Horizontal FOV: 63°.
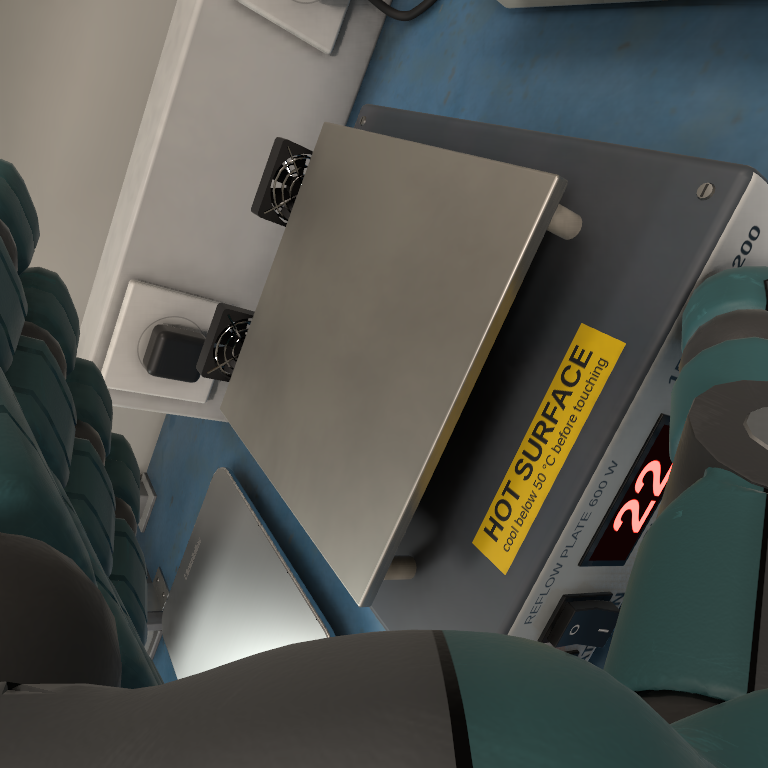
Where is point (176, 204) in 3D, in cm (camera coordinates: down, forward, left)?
(-12.6, 44.2, 14.6)

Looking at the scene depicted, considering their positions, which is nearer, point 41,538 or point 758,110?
point 41,538

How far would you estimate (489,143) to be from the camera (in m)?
0.25

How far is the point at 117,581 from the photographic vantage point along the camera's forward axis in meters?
0.15

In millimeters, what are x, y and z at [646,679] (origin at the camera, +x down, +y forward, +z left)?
(38, 81, -34)

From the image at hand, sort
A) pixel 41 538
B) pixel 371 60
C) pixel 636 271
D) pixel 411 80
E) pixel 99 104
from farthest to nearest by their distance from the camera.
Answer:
1. pixel 99 104
2. pixel 371 60
3. pixel 411 80
4. pixel 636 271
5. pixel 41 538

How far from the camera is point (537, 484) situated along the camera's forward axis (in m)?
0.20

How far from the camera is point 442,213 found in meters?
0.23

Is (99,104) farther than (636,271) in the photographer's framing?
Yes

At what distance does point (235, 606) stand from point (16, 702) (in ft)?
1.47

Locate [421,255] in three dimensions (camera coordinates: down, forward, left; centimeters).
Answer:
(-4.7, 23.1, -1.4)

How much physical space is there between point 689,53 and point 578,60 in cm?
6.1

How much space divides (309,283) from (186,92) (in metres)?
0.21

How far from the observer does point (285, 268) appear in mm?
312

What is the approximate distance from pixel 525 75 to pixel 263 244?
0.760ft

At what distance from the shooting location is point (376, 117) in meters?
0.32

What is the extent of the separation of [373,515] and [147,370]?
28.6 cm

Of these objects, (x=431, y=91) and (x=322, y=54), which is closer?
(x=431, y=91)

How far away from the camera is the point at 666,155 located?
190 millimetres

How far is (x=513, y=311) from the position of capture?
0.23m

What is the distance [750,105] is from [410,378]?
173 mm

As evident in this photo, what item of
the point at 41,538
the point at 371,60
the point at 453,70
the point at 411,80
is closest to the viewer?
the point at 41,538

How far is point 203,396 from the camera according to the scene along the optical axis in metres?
0.51
